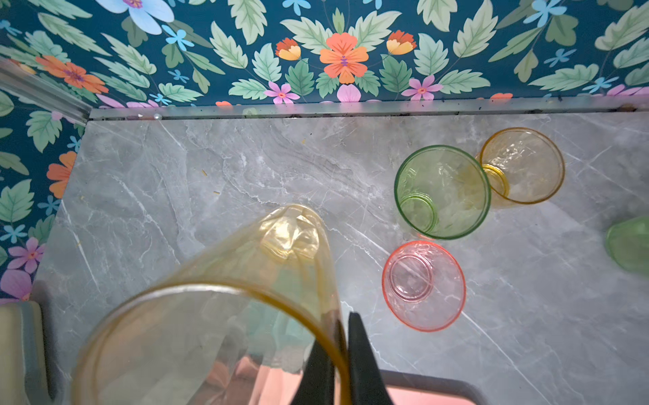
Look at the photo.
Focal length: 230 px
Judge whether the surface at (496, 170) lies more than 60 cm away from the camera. Nope
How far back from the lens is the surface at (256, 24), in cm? 29.7
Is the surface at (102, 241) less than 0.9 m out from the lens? Yep
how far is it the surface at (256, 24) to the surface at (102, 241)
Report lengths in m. 0.441
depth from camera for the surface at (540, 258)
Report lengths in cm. 30.6
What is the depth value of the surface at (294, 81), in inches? 15.2
